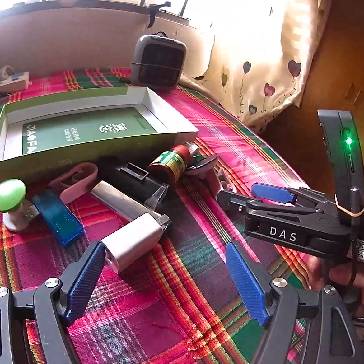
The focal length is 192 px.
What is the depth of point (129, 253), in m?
0.116
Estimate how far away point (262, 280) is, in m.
0.073
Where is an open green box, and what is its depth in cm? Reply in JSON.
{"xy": [89, 131], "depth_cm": 23.1}
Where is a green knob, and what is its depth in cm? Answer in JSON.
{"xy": [8, 195], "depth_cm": 11.1}
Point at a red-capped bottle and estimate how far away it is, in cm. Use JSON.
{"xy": [169, 163], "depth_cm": 18.3}
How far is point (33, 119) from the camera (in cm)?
22.2
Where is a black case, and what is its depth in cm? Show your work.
Location: (131, 180)
Edge pixels: (125, 194), (141, 168)
Span in the image = √((141 - 125)² + (194 - 168)²) = 31 px
Actual span ≈ 2.9 cm
Depth = focal length × actual span / span in the image = 192 × 2.9 / 31 = 18.0 cm
